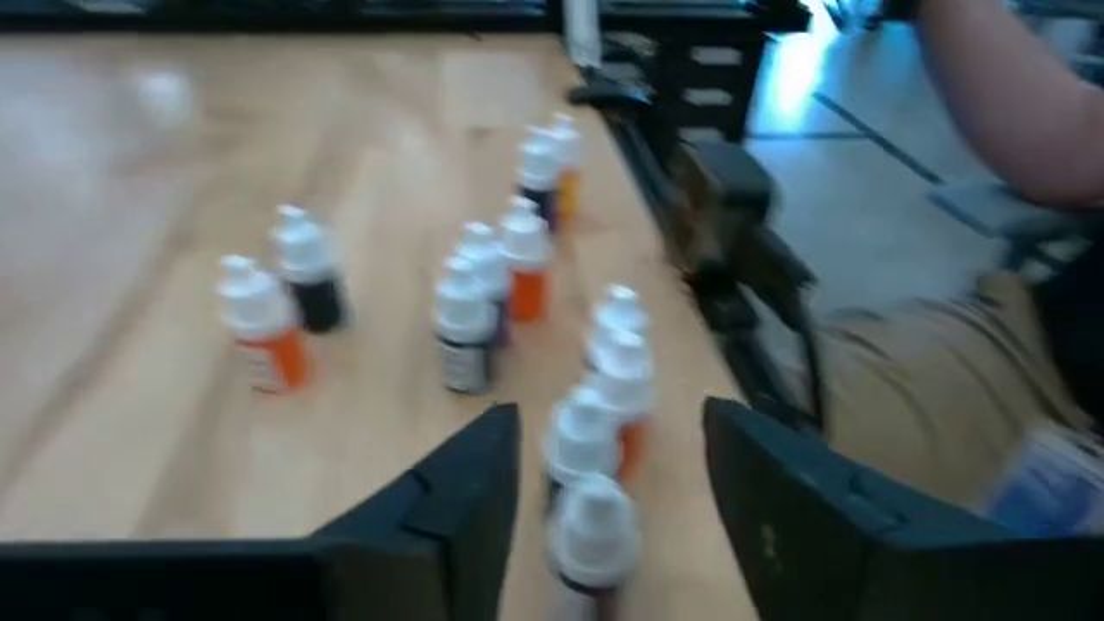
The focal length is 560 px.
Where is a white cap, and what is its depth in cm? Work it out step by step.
Location: (259, 316)
Edges: (240, 255), (263, 337)
Apparent span = √((263 − 240)² + (337 − 255)²) = 85 px
Actual span ≈ 3.1 cm
Depth = focal length × actual span / apparent span = 560 × 3.1 / 85 = 20.4 cm
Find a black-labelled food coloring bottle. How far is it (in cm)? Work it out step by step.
Location: (466, 309)
Edges: (465, 259), (465, 392)
Apparent span = 392 − 259 = 133 px
Actual span ≈ 4.9 cm
Depth = focal length × actual span / apparent span = 560 × 4.9 / 133 = 20.6 cm
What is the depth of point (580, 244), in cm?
29.2
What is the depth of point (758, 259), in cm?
21.8
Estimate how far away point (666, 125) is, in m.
0.678
